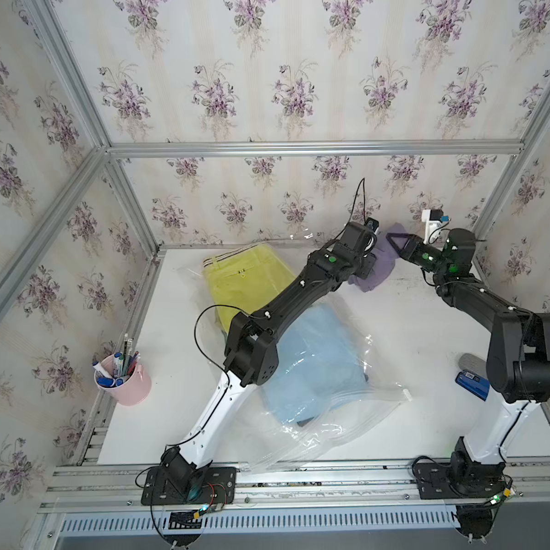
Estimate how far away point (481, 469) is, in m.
0.647
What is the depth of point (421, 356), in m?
0.959
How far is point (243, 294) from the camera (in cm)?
99.0
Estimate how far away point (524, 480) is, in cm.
76.9
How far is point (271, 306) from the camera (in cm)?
63.1
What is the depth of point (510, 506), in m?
0.724
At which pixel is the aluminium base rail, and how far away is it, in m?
(360, 498), 0.740 m
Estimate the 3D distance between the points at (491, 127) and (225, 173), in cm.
79.4
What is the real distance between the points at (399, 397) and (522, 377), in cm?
33.5
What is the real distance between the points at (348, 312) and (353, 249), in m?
0.326
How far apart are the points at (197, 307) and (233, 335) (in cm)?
42.1
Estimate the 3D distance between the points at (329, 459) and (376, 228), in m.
0.565
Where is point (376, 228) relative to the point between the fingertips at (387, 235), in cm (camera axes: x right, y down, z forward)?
-4.4, -0.9, -6.6
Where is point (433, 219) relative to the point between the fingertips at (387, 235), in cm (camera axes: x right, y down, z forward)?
9.8, -3.0, -6.9
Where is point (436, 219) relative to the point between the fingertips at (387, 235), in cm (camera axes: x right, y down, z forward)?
10.2, -2.9, -7.5
